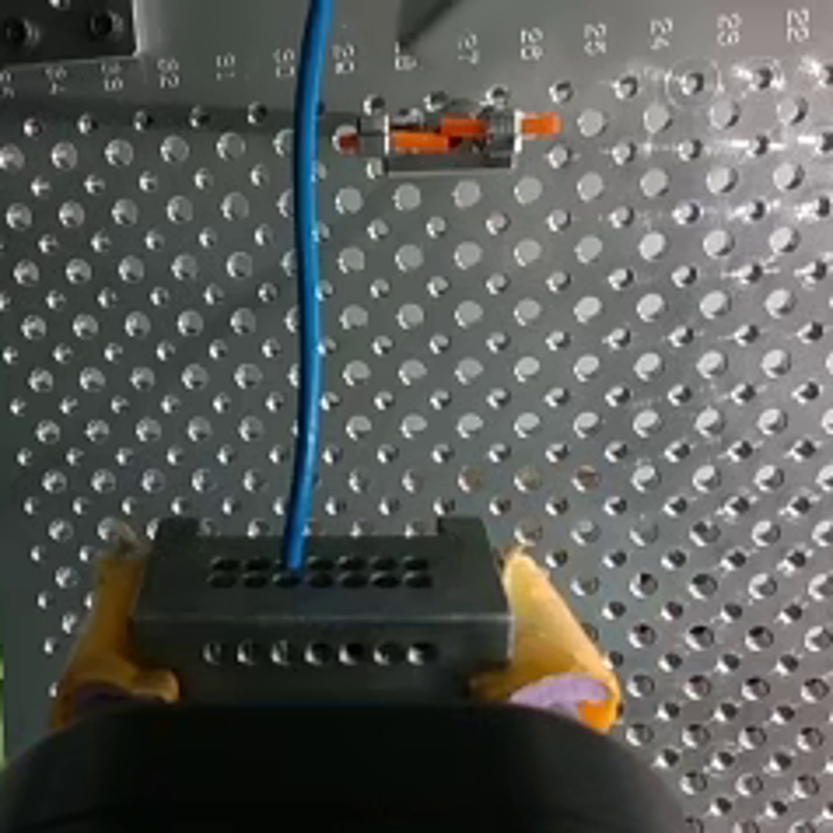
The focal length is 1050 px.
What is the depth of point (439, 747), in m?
0.081
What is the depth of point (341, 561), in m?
0.122
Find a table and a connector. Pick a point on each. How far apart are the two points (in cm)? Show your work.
Table: at (782, 435), depth ~ 35.9 cm
Connector: at (320, 589), depth ~ 11.7 cm
Difference in the image plane ~ 16.2 cm
Depth difference = 35.9 - 11.7 = 24.2 cm
Straight-line distance = sqrt(difference in the image plane**2 + depth difference**2) = sqrt(16.2**2 + 24.2**2) = 29.1 cm
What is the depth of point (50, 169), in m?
0.373
